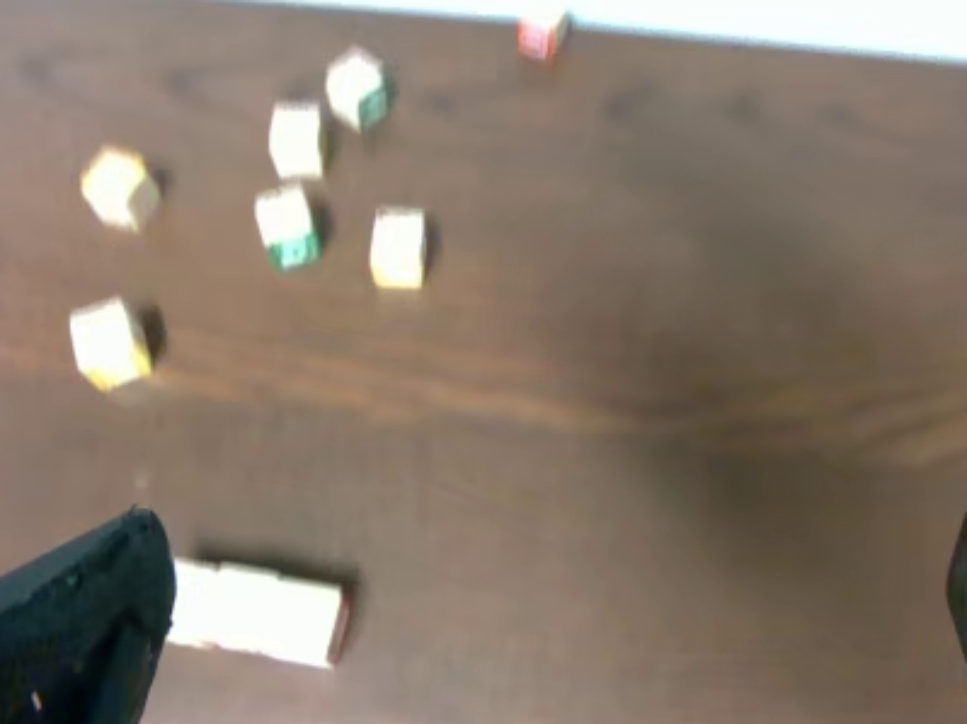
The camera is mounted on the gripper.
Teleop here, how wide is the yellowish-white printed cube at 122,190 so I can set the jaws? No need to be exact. That'd be about 2in.
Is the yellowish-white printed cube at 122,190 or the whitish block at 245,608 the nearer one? The whitish block is closer.
